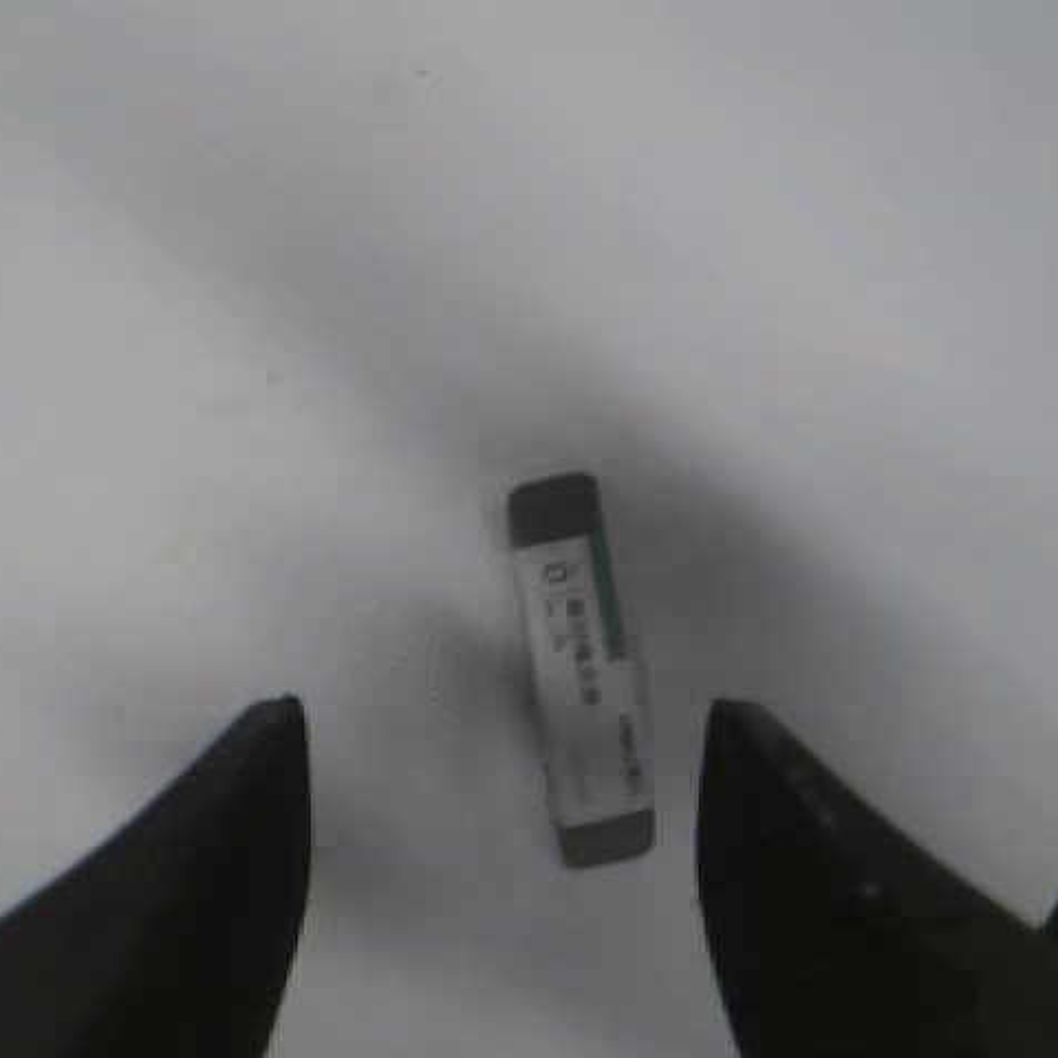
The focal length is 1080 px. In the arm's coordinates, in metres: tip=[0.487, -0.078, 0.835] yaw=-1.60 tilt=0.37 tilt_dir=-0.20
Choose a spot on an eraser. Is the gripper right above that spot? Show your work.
Eraser: pixel (583, 673)
Spot straight below the gripper: (469, 696)
Error right in the picture ≈ 0.018 m
Error up in the picture ≈ 0.006 m
Picture right, in the arm's axes = (cos(yaw), sin(yaw)) = (cos(-1.60), sin(-1.60)) = (-0.029, -1.000)
Picture up, in the arm's axes = (-sin(yaw), cos(yaw)) = (1.000, -0.029)
Move = error right × picture right + error up × picture up = 0.018 × (-0.029, -1.000) + 0.006 × (1.000, -0.029) = (0.005, -0.018) m
Goal = tip + move = (0.487, -0.078) + (0.005, -0.018) = (0.492, -0.096) m
Length of the move = √(0.005² + (-0.018)²) = 0.019 m
Lined up (within 0.02 m)? 0.019 < 0.02, so yes
